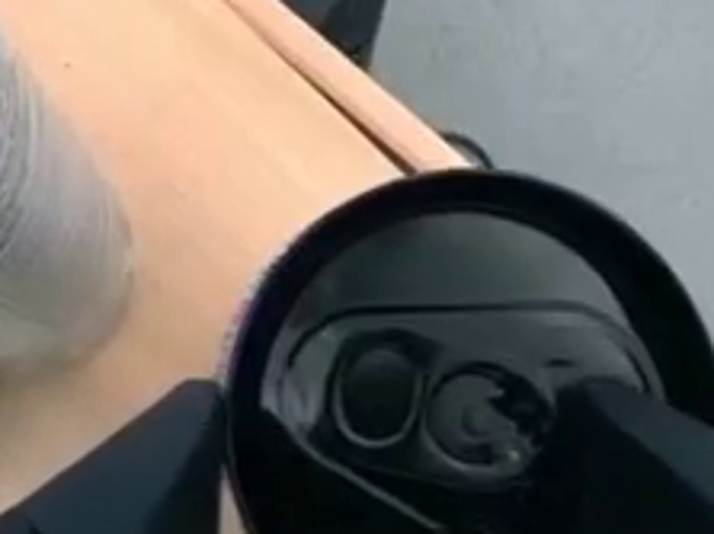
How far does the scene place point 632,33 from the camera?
4.419 ft

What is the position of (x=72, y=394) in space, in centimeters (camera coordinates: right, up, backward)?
(-7.2, -3.2, -26.3)

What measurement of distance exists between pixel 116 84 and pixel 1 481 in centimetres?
10.7

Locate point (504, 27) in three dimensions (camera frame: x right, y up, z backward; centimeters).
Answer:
(18.7, 30.8, -133.7)

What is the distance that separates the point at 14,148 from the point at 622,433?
8.8 centimetres

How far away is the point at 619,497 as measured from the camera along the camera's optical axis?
95 millimetres

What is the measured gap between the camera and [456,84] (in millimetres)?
1320

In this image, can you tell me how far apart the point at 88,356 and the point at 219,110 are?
0.241 feet

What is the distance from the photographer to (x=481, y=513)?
117mm

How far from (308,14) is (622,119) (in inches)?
25.15

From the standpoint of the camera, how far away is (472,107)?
51.80 inches

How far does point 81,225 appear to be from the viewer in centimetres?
19.1

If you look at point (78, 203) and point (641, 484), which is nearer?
point (641, 484)

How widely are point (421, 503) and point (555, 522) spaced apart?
0.049ft

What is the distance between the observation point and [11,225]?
147 mm

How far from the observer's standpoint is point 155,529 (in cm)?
7.5

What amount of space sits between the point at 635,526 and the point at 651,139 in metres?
1.29

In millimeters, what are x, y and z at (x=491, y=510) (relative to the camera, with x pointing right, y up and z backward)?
(15, -27, -117)

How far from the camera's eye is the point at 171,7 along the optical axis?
0.920 ft
